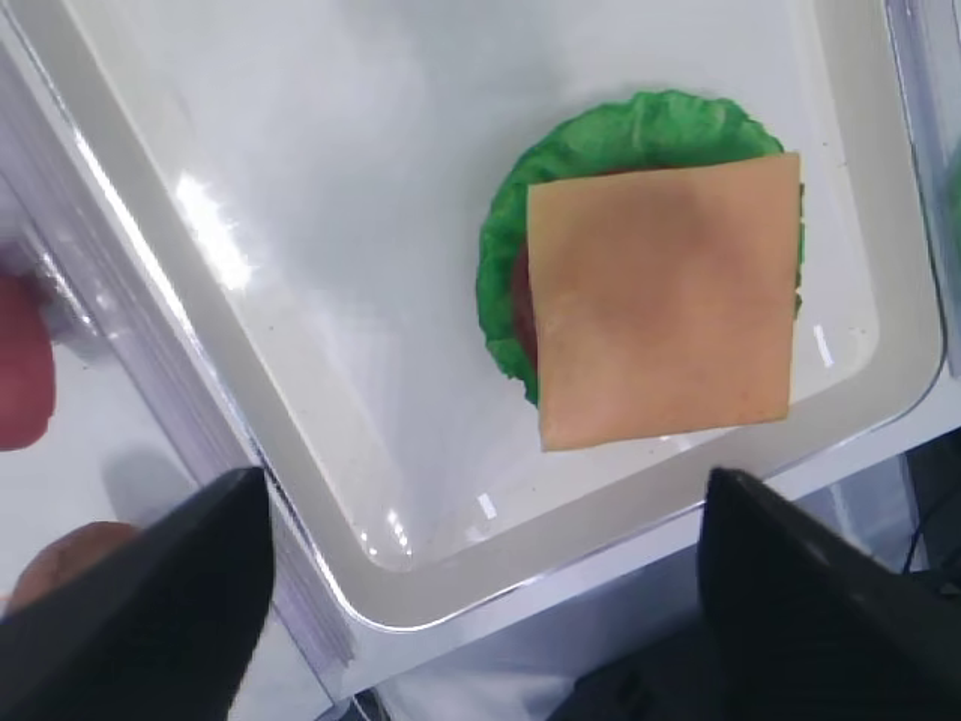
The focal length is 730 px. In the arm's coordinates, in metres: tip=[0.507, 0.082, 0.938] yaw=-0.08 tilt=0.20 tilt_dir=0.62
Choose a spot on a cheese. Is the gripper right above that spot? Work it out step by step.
Cheese: at (661, 301)
Spot straight below the gripper: (416, 301)
Error right in the image: about 0.075 m
Error up in the image: about 0.007 m
Image right, in the arm's axes = (cos(yaw), sin(yaw)) = (cos(-0.08), sin(-0.08)) = (0.997, -0.080)
Image up, in the arm's axes = (-sin(yaw), cos(yaw)) = (0.080, 0.997)
Move = error right * image right + error up * image up = 0.075 * (0.997, -0.080) + 0.007 * (0.080, 0.997) = (0.075, 0.001) m
Goal = tip + move = (0.507, 0.082) + (0.075, 0.001) = (0.582, 0.083) m
Length of the move = sqrt(0.075^2 + 0.001^2) = 0.075 m
Lined up (within 0.02 m)? 0.075 >= 0.02, so no
